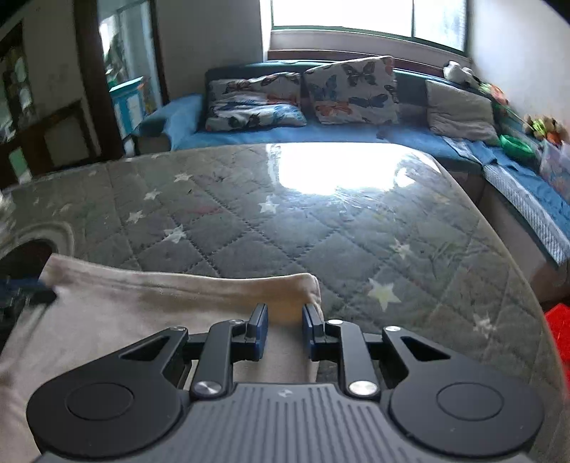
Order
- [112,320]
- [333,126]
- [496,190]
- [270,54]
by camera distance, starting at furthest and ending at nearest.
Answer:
[270,54], [333,126], [496,190], [112,320]

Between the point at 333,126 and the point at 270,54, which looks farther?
the point at 270,54

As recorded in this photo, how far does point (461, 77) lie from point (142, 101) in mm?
3687

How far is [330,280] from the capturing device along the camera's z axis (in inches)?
7.81

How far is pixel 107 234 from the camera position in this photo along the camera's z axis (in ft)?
0.83

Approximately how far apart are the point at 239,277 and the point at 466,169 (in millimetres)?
1504

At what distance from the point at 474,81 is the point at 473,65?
0.80 meters

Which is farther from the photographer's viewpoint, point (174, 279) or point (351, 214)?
point (351, 214)

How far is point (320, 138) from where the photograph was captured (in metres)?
1.29

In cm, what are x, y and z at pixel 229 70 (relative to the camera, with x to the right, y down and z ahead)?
(-38.8, -123.3, 151.1)

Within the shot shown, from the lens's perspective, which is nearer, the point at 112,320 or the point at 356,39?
the point at 112,320

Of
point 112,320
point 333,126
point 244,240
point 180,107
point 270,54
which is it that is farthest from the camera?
point 270,54

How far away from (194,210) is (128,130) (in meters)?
3.28

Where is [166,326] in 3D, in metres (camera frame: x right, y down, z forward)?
(-0.084, 0.056, 0.168)

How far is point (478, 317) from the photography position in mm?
160

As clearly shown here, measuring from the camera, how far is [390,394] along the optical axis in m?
0.06

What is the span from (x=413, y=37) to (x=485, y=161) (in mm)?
1728

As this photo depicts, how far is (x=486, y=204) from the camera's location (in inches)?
46.88

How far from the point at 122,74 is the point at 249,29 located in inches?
103.38

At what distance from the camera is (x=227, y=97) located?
4.892 ft

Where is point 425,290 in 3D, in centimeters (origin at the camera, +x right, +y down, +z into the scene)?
(10.9, 3.4, 18.5)

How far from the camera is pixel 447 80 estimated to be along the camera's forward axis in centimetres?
148.0

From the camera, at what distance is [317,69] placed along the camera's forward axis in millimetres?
1431
